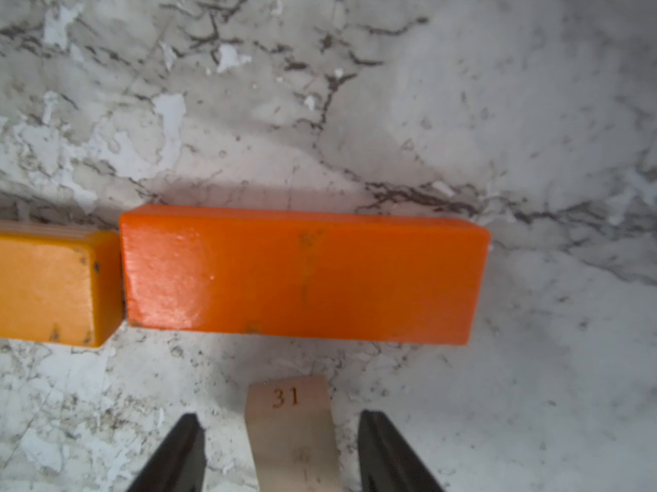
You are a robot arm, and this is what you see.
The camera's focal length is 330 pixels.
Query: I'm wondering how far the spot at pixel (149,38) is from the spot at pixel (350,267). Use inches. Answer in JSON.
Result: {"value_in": 2.9}
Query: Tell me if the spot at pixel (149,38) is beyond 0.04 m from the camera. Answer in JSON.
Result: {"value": true}
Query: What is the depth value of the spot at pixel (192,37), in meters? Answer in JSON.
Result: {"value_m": 0.077}
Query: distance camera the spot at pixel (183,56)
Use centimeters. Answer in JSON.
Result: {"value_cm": 7.8}
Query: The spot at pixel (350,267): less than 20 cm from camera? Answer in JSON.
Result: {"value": true}
